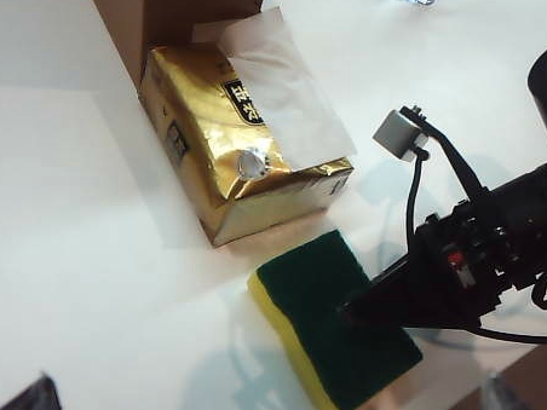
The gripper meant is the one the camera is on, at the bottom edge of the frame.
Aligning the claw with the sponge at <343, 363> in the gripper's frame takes 0.020m right and 0.179m down.
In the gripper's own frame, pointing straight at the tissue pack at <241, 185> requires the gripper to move down.
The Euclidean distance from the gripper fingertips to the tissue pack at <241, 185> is 0.253m.
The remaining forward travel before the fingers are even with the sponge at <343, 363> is 0.172m.
